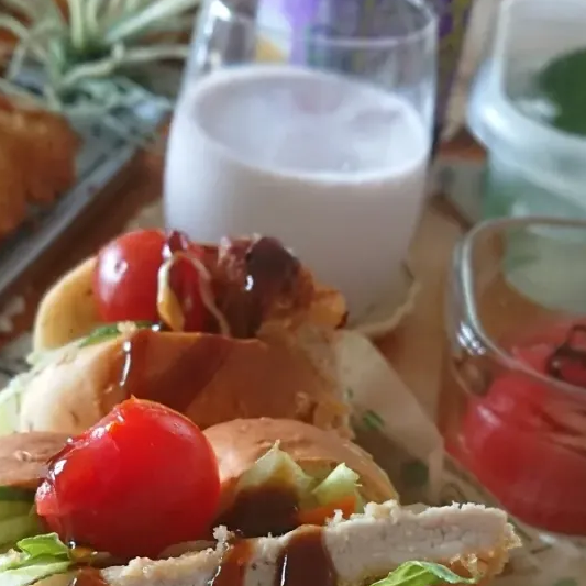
(1) What's the z-distance of the cherry tomato at (132, 483) from the camera in cm? A rough figure will do.
Solution: Approx. 29 centimeters
(2) Estimate depth: the glass of milk at (307, 122). Use cm. A rough figure will do.
Solution: Approx. 47 centimeters
(3) What distance is there between the cherry tomato at (132, 483) and the point at (189, 177) in cm? A rough figure will do.
Solution: Approx. 18 centimeters
